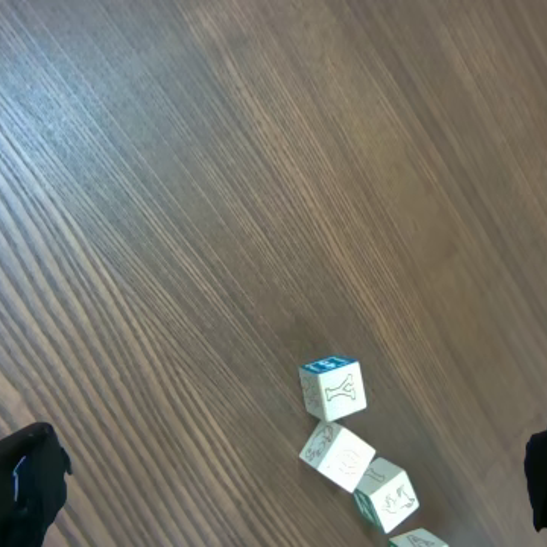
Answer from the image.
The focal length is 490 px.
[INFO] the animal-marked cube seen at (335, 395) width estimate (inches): 1.5
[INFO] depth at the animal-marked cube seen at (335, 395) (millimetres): 298
